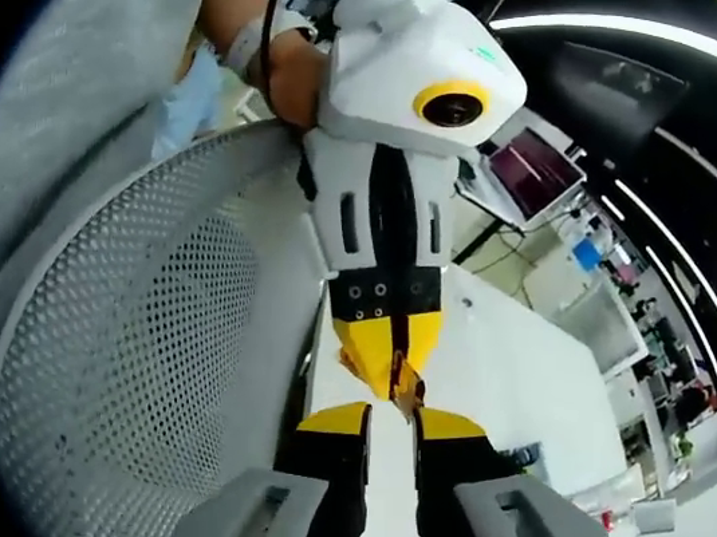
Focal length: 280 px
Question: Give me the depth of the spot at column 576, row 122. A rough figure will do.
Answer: about 0.50 meters

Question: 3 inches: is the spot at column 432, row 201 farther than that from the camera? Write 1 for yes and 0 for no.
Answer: 1

